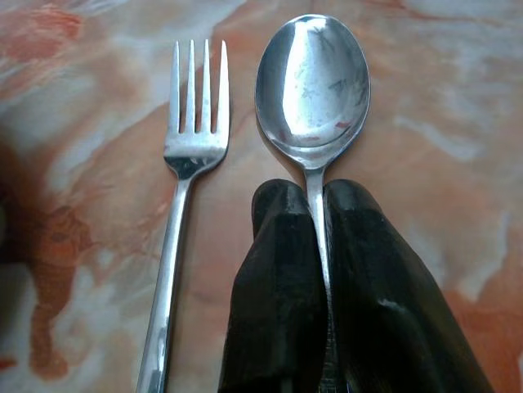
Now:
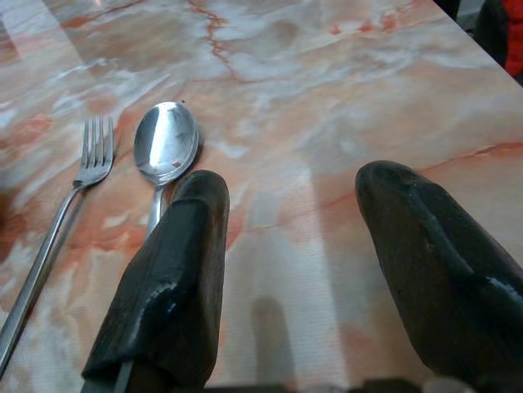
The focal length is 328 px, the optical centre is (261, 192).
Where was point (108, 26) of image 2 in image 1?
out of view
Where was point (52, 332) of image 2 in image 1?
out of view
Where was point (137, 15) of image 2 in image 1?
out of view
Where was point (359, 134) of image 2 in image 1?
out of view
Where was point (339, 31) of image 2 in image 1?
out of view
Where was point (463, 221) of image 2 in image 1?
on the gripper
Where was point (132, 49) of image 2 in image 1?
out of view
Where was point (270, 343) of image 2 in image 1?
out of view
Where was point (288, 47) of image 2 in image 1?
out of view
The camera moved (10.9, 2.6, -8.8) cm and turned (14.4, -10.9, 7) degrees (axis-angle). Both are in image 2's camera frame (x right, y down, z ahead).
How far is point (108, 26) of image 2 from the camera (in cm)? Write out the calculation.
Same point in image 1: out of view, so can't triangulate
Depth ≈ 45.4 cm
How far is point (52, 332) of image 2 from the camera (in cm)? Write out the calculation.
Same point in image 1: out of view, so can't triangulate
Depth ≈ 14.6 cm
